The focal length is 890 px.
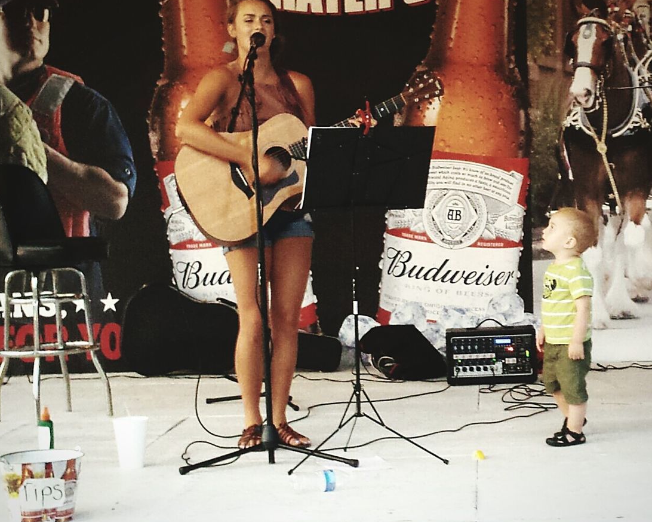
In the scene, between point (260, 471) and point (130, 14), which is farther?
point (130, 14)

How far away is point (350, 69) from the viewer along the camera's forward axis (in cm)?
509

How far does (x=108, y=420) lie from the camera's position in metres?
3.78

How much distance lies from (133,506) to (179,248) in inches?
111

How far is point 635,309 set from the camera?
498 centimetres

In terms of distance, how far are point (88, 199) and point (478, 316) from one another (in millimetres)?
2353

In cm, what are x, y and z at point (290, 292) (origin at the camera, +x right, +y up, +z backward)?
(-12, -11, -310)

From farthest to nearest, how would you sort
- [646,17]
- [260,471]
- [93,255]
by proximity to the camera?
[646,17]
[93,255]
[260,471]

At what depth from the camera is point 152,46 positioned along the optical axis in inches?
201

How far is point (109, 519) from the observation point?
233 centimetres

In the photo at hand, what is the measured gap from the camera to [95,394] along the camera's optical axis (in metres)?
4.45

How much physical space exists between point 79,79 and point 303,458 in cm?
308

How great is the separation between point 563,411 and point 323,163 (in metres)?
1.26

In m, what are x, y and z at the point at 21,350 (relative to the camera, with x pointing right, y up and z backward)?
(-1.30, -0.38, -3.79)

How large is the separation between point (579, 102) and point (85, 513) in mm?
3693

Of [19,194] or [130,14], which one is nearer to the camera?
[19,194]

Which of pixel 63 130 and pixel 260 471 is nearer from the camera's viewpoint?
pixel 260 471

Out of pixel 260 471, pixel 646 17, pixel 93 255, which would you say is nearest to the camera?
pixel 260 471

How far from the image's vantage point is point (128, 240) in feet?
17.0

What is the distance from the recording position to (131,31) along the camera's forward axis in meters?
5.12

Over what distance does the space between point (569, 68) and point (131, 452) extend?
3.38 metres

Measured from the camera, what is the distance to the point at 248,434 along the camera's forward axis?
3053 mm

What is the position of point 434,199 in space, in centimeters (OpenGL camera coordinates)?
(62, 35, -508)
